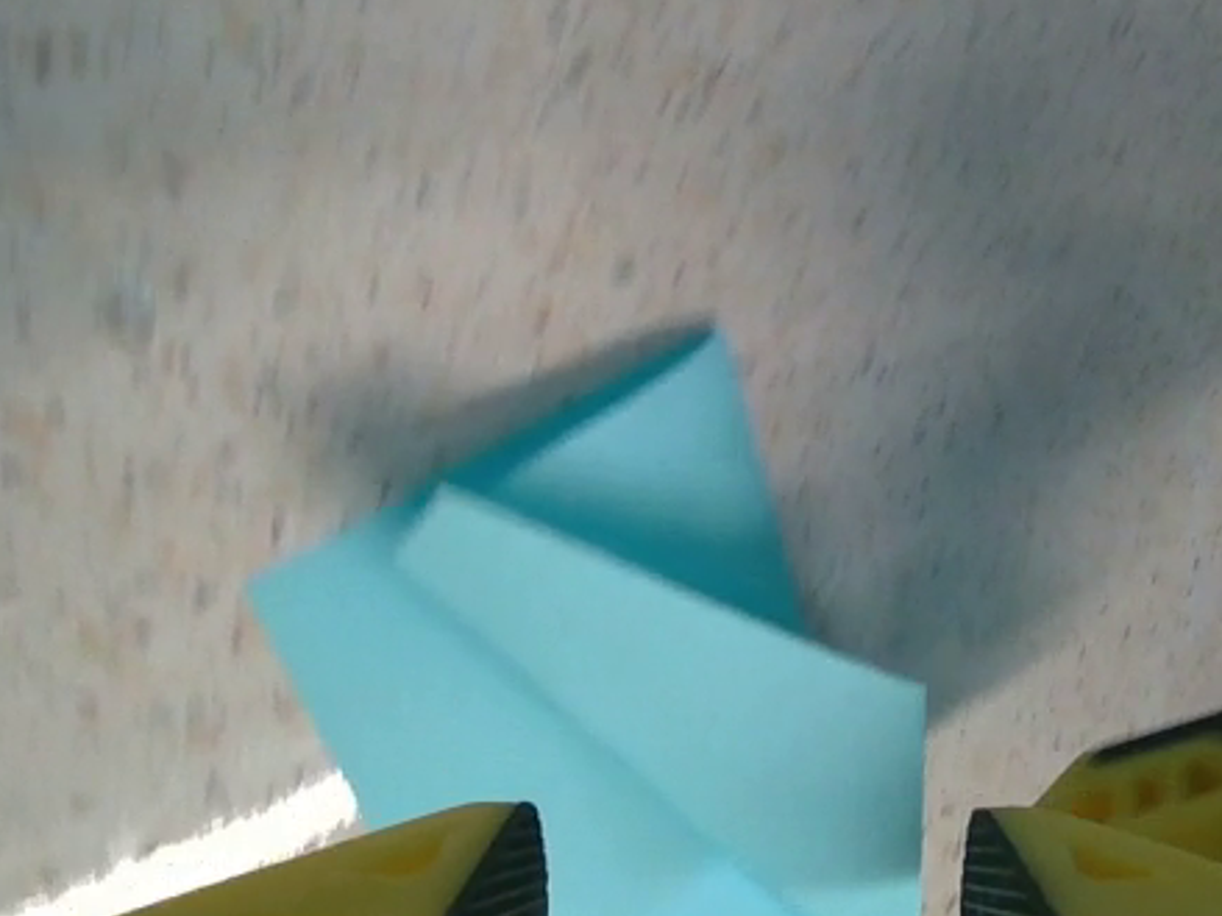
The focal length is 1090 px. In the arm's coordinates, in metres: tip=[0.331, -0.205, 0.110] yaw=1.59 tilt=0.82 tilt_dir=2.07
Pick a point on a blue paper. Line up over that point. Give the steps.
Blue paper: at (566, 630)
Where the gripper would land: (310, 624)
Error right in the picture ≈ 0.045 m
Error up in the picture ≈ -0.009 m
Picture right, in the arm's axes = (cos(yaw), sin(yaw)) = (cos(1.59), sin(1.59)) = (-0.019, 1.000)
Picture up, in the arm's axes = (-sin(yaw), cos(yaw)) = (-1.000, -0.019)
Move = error right * picture right + error up * picture up = 0.045 * (-0.019, 1.000) + (-0.009) * (-1.000, -0.019) = (0.008, 0.045) m
Goal = tip + move = (0.331, -0.205) + (0.008, 0.045) = (0.339, -0.160) m
Length of the move = sqrt(0.008^2 + 0.045^2) = 0.046 m
Lined up before the move (within 0.02 m)? 0.046 >= 0.02, so no
